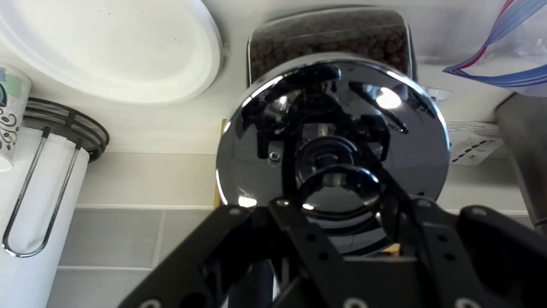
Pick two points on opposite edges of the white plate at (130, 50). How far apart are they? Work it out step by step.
Real size ≈ 22.6 cm
Opposite edges: (14, 51), (220, 51)
Size in pixels = 220 - 14 = 206 px
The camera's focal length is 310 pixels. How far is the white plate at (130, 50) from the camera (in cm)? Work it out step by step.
Depth = focal length · real size / size in pixels = 310 · 22.6 / 206 = 34.0 cm
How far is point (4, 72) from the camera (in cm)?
37.5
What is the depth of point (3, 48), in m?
0.354
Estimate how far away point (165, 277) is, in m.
0.085
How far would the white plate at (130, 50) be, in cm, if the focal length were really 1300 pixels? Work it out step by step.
Depth = focal length · real size / size in pixels = 1300 · 22.6 / 206 = 142.6 cm
